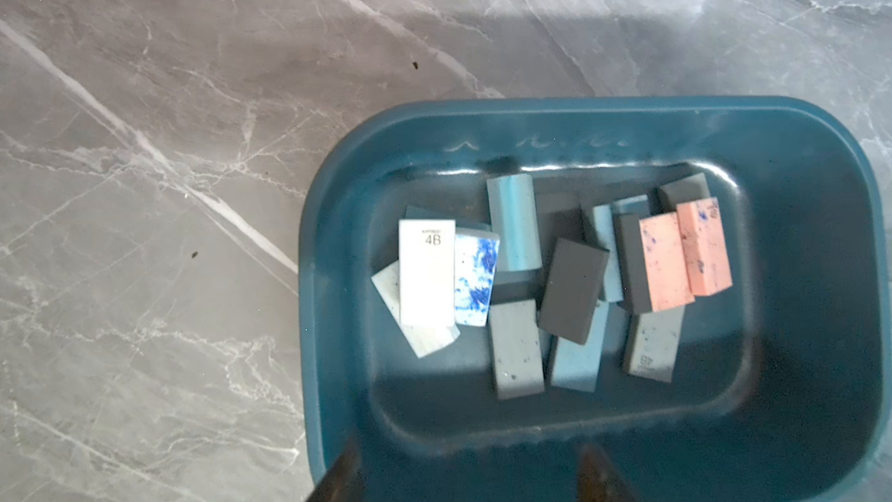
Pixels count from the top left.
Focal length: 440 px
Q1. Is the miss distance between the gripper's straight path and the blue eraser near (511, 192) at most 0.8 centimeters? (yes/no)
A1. No.

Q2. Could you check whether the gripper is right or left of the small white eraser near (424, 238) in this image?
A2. right

